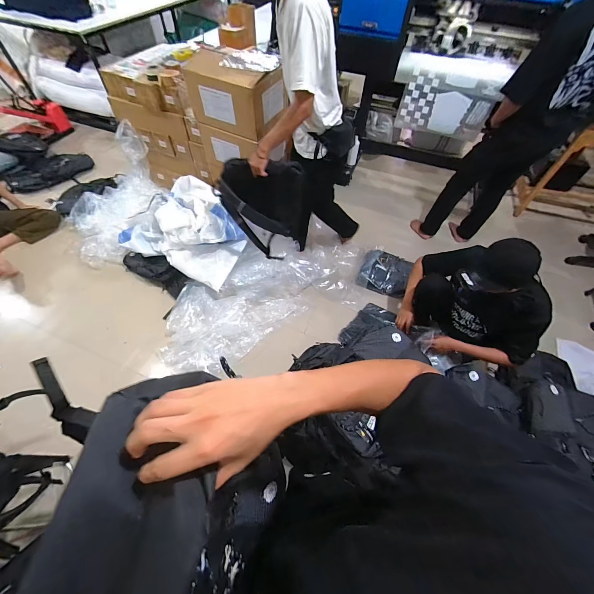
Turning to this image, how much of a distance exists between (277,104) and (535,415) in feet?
5.82

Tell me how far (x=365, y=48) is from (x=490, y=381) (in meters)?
2.23

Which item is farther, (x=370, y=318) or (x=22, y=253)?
(x=22, y=253)

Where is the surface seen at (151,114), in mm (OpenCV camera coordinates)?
(-913, -1143, 1737)

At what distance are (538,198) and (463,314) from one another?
5.156ft

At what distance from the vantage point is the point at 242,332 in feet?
5.26

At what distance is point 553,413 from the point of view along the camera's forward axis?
3.363 ft

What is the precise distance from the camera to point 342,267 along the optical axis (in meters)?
1.93

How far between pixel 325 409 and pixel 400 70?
2203 millimetres

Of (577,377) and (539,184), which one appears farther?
(539,184)

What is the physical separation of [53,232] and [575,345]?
3441 millimetres

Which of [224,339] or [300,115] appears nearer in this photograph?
[300,115]

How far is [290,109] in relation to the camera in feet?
3.67

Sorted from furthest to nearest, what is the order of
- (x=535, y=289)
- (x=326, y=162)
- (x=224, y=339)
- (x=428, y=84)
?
(x=428, y=84)
(x=224, y=339)
(x=326, y=162)
(x=535, y=289)

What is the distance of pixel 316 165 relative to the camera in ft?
4.42

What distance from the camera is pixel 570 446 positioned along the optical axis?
100.5 cm

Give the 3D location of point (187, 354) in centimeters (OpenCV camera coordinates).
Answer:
(-58.7, 30.8, 148.6)

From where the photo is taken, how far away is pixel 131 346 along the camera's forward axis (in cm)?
157.0

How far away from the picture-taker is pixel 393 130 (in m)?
2.38

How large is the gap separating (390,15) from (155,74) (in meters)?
1.52

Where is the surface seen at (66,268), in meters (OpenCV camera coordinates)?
(-1.538, -0.189, 1.847)

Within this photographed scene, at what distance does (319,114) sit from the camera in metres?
1.14

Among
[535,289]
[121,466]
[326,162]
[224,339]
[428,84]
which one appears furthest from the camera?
[428,84]
